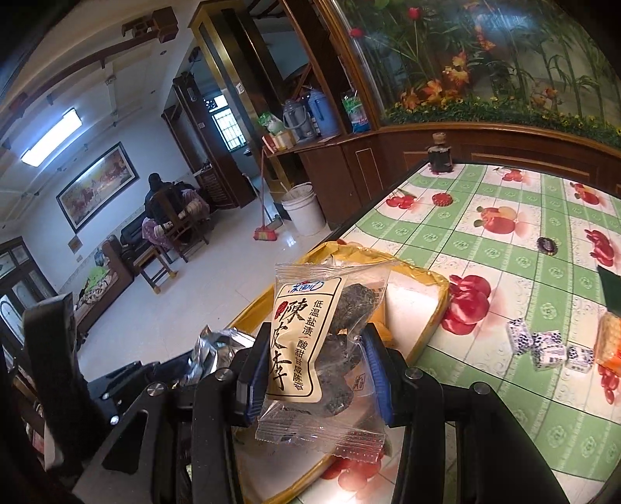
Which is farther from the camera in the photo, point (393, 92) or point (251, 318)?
point (393, 92)

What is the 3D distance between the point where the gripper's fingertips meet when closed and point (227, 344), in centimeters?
9.1

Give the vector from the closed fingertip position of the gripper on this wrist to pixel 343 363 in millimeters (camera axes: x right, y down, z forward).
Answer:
(11, 8, -26)

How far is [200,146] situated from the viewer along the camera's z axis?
361.0 centimetres

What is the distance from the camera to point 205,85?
10.565 feet

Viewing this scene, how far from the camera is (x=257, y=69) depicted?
1524mm

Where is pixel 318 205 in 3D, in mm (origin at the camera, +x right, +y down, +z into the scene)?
(10, -513, 1940)

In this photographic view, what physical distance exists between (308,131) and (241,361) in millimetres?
1719

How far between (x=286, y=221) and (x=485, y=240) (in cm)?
231.6

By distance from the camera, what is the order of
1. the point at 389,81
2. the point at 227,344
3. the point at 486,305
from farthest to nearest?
the point at 389,81, the point at 486,305, the point at 227,344

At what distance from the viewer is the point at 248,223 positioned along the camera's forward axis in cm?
292.8

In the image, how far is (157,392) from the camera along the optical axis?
61 millimetres

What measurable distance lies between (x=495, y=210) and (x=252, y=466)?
0.49m

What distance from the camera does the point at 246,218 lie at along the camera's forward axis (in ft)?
10.16

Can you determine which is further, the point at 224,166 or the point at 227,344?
the point at 224,166

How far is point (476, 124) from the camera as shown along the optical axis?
0.79m

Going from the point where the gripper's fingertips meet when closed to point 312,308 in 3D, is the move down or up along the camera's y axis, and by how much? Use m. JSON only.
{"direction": "up", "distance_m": 0.018}

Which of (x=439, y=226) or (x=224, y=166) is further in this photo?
(x=224, y=166)

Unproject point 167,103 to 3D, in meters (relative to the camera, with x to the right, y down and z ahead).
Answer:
(-2.719, -2.986, 2.935)

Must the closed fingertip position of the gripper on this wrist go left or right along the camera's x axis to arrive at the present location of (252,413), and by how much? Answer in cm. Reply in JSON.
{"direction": "left", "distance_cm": 2.3}

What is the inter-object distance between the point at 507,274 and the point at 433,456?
27.6 centimetres

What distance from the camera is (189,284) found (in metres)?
2.27

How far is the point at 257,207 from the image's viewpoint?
3.27 m

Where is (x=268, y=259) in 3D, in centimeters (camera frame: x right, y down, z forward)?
(-40.9, -6.8, 201.3)

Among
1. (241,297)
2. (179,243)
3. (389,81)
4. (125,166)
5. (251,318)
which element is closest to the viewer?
(251,318)

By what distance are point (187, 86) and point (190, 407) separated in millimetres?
4070

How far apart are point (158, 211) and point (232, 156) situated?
5.621 feet
